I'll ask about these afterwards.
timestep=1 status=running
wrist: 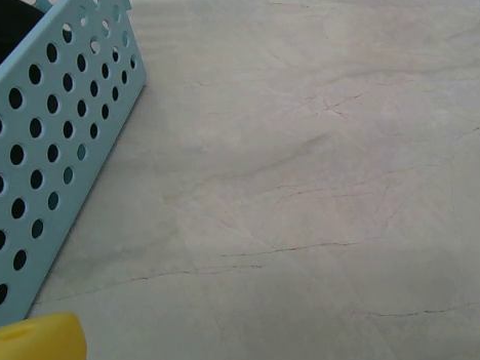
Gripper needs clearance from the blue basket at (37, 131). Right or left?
Right.

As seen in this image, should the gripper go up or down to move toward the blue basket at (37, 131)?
Up.

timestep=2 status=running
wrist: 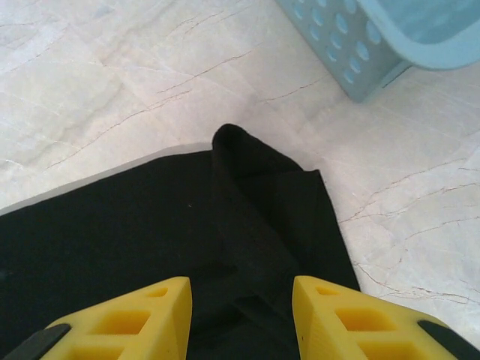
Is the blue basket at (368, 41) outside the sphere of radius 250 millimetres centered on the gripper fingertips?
No.

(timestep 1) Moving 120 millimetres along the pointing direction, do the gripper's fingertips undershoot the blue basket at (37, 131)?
No.

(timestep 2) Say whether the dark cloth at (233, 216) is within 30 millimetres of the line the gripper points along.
Yes.

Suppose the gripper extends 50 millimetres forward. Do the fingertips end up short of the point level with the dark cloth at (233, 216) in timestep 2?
Yes.

